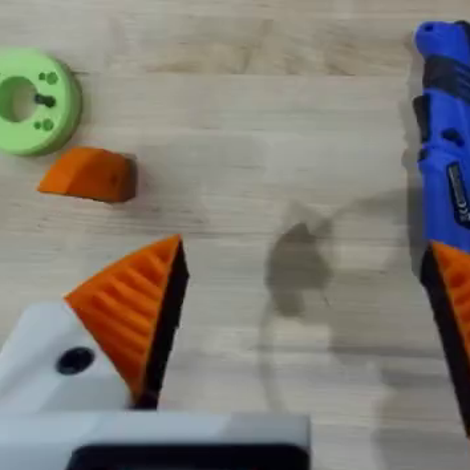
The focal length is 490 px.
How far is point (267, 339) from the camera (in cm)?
39.9
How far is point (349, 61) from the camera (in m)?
0.40
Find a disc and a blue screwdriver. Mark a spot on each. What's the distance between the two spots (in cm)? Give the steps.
Disc: pixel (24, 98), depth ≈ 41.3 cm
Blue screwdriver: pixel (454, 133), depth ≈ 35.2 cm
Difference across the image ≈ 34.9 cm
Depth difference = 41.3 - 35.2 = 6.1 cm
Straight-line distance = sqrt(difference across the image^2 + depth difference^2) = sqrt(34.9^2 + 6.1^2) = 35.4 cm
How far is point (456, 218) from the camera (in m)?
0.35
